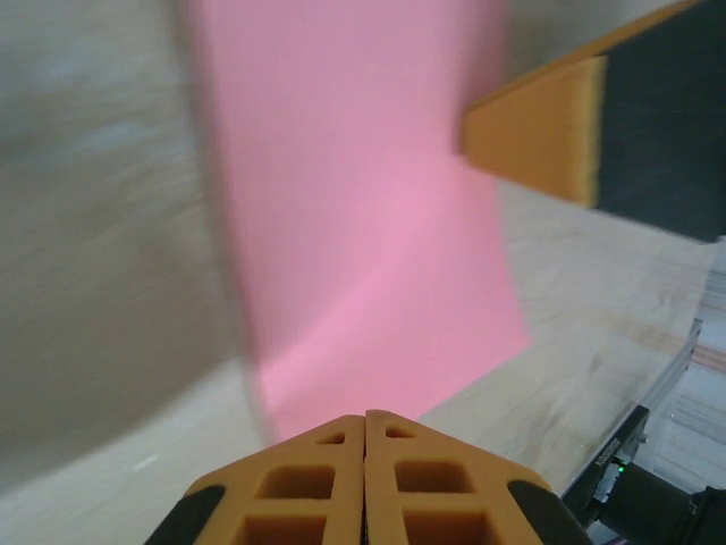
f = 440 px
[request] Check which of the point at (481, 254) and the point at (200, 358) is farther from the camera.
[reply] point at (481, 254)
[request] The point at (454, 77) — depth, in cm? Just the number.
[reply] 12.4
[request] From this vantage point, how far off is the point at (149, 282), in cm? Just the number.
[reply] 8.5
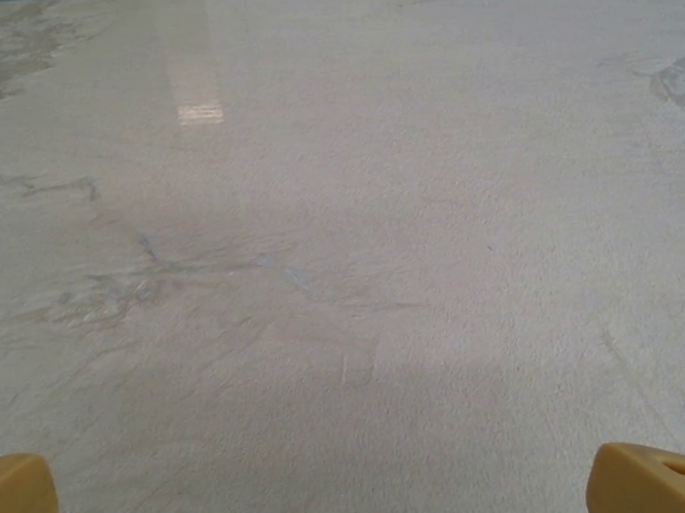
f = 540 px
[request] Check which of the point at (583, 129) and the point at (148, 405) is farther from the camera.
[reply] point at (583, 129)
[request] The point at (509, 114) — depth, in cm? Just the number.
[reply] 27.6
[request] From this vantage point, how far off is the point at (622, 126), in cm? Just the number.
[reply] 27.0
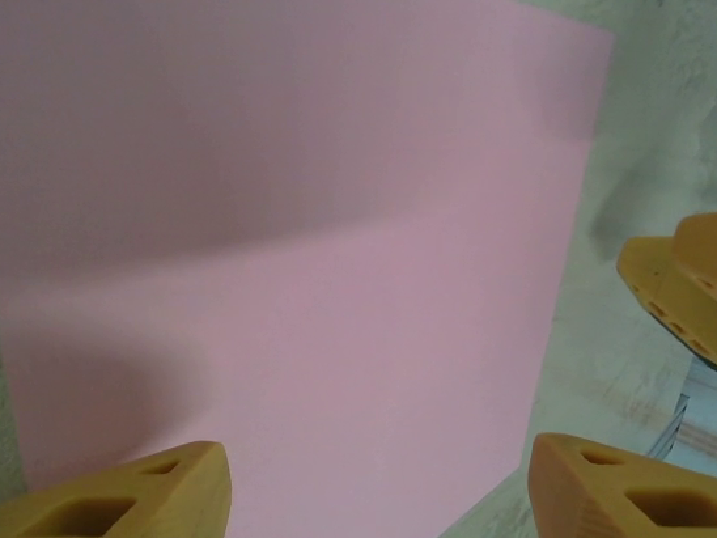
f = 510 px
[request] Check which of the point at (432, 17) and the point at (199, 219) is farther from the camera.
[reply] point at (432, 17)
[request] The point at (564, 356) — depth, in cm? Just the number.
[reply] 25.0
[request] From this vantage point, how far off is the point at (69, 505), in cm? Just the number.
[reply] 7.1
